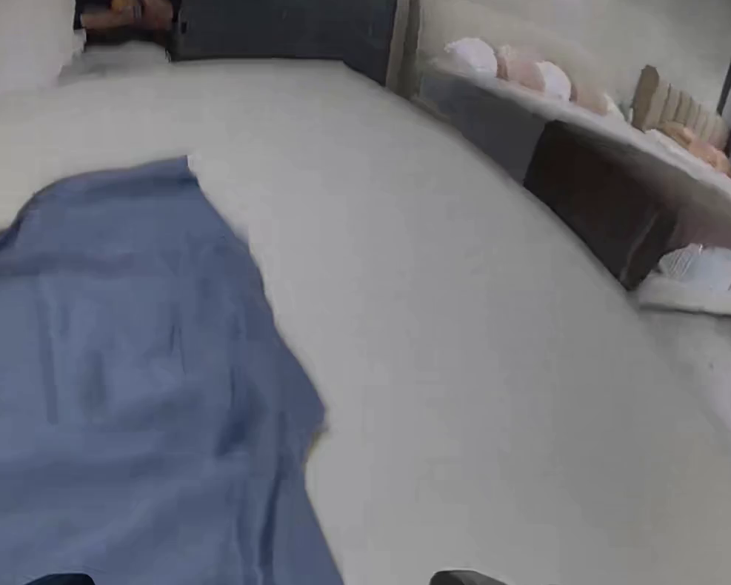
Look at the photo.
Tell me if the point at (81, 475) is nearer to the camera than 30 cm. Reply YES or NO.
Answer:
YES.
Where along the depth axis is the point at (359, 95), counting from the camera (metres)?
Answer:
0.880
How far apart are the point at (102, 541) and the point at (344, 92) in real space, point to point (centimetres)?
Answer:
92.8
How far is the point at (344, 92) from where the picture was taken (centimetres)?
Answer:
87.7
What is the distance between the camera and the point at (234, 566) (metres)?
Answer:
0.131
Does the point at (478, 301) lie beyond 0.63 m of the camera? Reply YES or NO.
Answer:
NO.
